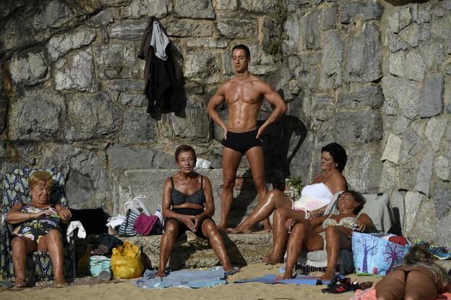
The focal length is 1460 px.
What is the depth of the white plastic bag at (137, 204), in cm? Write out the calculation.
Opposite edges: (124, 209), (149, 209)
Physical size ≈ 24.9 cm
Apparent size = 149 - 124 = 25 px
Distance = focal length · physical size / apparent size = 1460 · 24.9 / 25 = 1454.2 cm
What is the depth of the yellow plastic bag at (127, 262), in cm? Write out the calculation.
Opposite edges: (127, 240), (127, 279)
Physical size ≈ 34.2 cm
Apparent size = 279 - 240 = 39 px
Distance = focal length · physical size / apparent size = 1460 · 34.2 / 39 = 1280.3 cm
